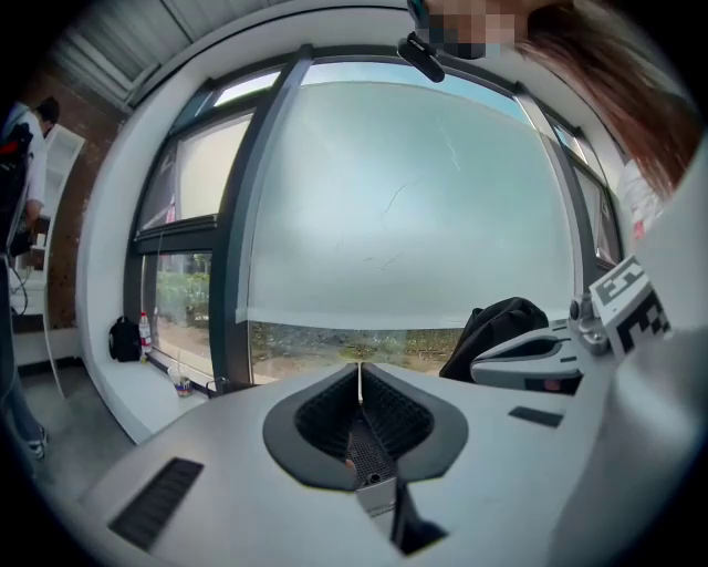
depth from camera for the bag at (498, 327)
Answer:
0.287 m
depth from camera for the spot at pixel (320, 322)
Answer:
0.542 m
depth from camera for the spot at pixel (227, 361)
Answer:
0.441 m
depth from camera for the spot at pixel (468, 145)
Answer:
0.537 m
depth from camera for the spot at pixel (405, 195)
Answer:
0.541 m
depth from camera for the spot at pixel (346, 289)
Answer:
0.541 m
